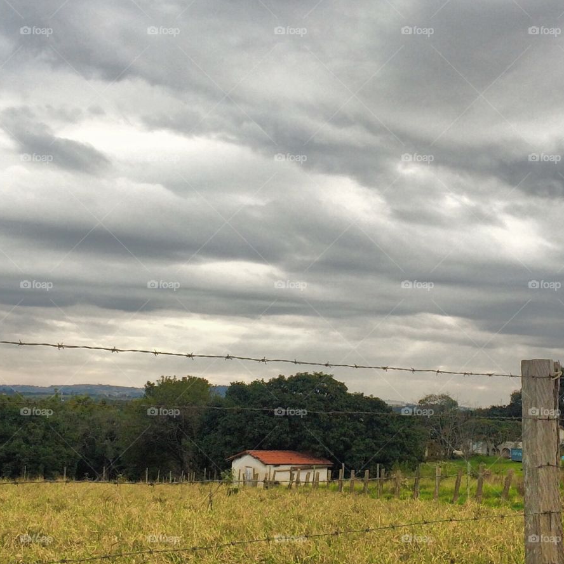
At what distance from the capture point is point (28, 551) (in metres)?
7.25

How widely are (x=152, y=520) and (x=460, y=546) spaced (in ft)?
13.3

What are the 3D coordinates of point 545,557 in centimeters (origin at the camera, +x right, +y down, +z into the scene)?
(217, 226, 535)

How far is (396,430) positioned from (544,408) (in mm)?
39594

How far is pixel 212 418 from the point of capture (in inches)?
1024

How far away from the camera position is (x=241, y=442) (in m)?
25.0

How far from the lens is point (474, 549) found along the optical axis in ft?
25.8

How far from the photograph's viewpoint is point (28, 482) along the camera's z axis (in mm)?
5475

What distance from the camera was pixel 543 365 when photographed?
5.51 meters

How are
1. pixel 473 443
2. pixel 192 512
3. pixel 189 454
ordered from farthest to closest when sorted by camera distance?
pixel 473 443
pixel 189 454
pixel 192 512

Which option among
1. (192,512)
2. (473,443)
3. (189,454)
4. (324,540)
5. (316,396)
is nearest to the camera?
(324,540)

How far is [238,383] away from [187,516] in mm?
33132

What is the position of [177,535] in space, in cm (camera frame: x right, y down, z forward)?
(-130, 315, 807)

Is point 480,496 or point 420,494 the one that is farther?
point 420,494

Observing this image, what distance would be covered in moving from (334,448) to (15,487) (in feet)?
82.1

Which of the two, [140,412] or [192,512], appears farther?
[140,412]

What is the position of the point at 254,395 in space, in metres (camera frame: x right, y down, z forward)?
(-1.38, 5.67, 32.32)

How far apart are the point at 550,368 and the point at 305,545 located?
12.2 ft

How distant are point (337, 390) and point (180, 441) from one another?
14.0 meters

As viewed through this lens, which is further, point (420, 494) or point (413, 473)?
point (413, 473)

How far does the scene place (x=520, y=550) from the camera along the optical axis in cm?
782

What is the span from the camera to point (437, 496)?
2443 cm

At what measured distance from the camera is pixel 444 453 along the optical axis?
64.6m
